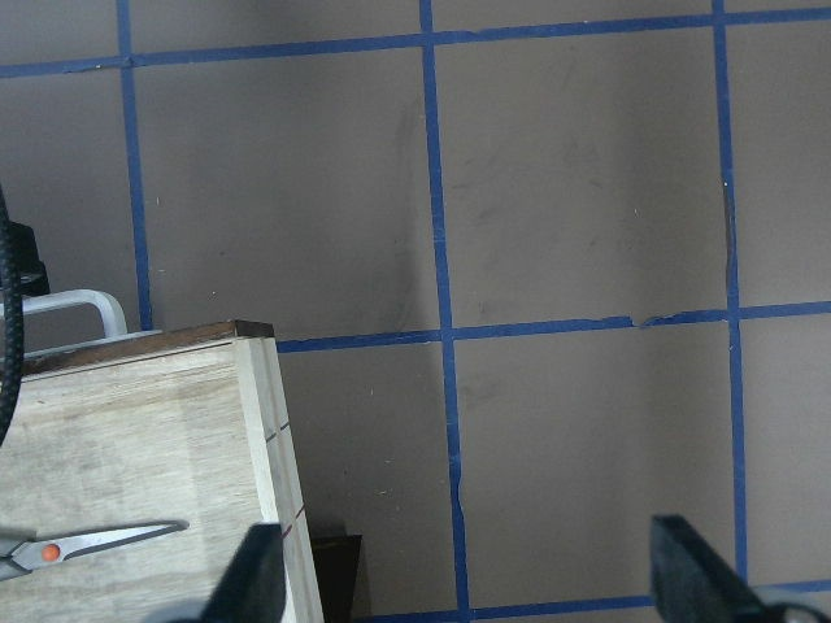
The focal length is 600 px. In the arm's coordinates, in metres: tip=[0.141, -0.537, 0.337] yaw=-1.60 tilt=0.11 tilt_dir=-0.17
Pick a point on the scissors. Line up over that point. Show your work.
Scissors: at (21, 554)
Going straight down, the gripper lands at: (431, 389)
Error right in the image ≈ -0.254 m
Error up in the image ≈ -0.081 m
Image right, in the arm's axes = (cos(yaw), sin(yaw)) = (cos(-1.60), sin(-1.60)) = (-0.029, -1.000)
Image up, in the arm's axes = (-sin(yaw), cos(yaw)) = (1.000, -0.029)
Move = error right · image right + error up · image up = -0.254 · (-0.029, -1.000) + (-0.081) · (1.000, -0.029) = (-0.074, 0.256) m
Goal = tip + move = (0.141, -0.537) + (-0.074, 0.256) = (0.067, -0.281) m
Length of the move = √((-0.074)² + 0.256²) = 0.266 m
Lined up before the move (within 0.02 m)? 0.266 ≥ 0.02, so no
